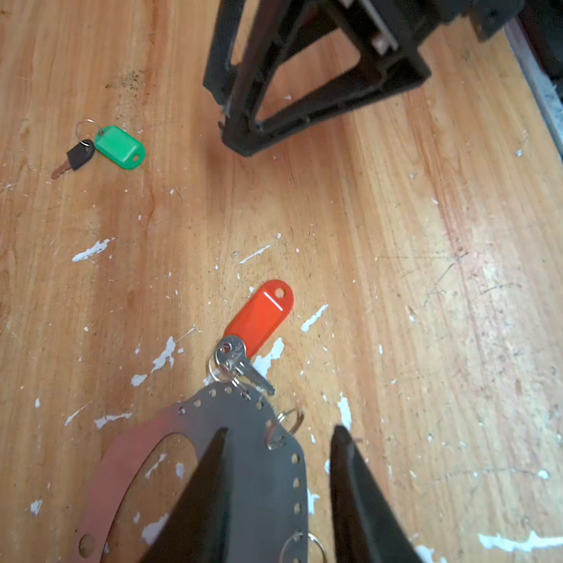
<question>In terms of distance to the camera, which is greater: the green-tagged key near (119, 146) or the orange-tagged key near (261, 315)?</question>
<answer>The green-tagged key</answer>
<question>Looking at the orange-tagged key near (261, 315), how wide is it? Round it.</question>
<answer>2 cm</answer>
<question>Calculate the distance from the orange-tagged key near (261, 315) to the green-tagged key near (119, 146). Round it.</question>
<answer>17 cm</answer>
<question>Please, the length of the orange-tagged key near (261, 315)? Round it.</question>
<answer>4 cm</answer>
